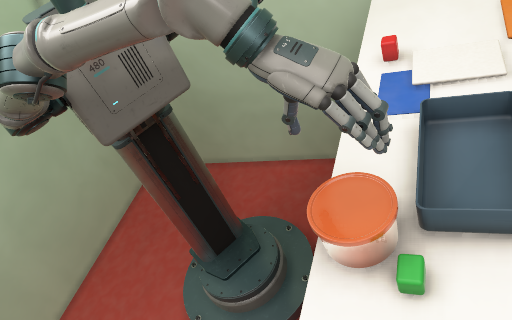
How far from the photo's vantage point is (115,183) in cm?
213.5

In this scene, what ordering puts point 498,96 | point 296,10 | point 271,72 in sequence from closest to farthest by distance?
1. point 271,72
2. point 498,96
3. point 296,10

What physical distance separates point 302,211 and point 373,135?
1.364 metres

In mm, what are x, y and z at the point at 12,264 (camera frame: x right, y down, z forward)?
(-969, 416, 1631)

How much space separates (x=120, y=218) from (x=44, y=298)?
53.2 cm

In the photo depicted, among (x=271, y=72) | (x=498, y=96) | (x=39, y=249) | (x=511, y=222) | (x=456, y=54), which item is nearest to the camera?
(x=271, y=72)

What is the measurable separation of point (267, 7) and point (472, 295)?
4.102 feet

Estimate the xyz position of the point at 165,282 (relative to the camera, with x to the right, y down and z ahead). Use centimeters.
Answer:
(-38.7, 52.4, 175.2)

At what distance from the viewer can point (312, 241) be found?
164.0cm

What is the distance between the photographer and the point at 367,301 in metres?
0.496

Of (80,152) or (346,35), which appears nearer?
(346,35)

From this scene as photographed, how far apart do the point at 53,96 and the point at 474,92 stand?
675 mm

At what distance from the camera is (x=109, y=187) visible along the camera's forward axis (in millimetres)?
2098

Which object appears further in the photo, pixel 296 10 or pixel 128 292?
pixel 128 292

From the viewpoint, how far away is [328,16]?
1.433m

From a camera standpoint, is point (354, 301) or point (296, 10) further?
point (296, 10)

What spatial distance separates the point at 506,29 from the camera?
768 millimetres

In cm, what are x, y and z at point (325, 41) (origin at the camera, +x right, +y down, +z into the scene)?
(25.6, -43.6, 150.6)

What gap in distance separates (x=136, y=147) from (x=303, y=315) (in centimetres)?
82.0

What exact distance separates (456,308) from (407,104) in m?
0.374

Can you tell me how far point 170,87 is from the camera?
97.3 cm

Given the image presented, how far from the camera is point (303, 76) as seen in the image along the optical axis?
1.334 feet

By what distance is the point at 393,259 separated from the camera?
0.523 m
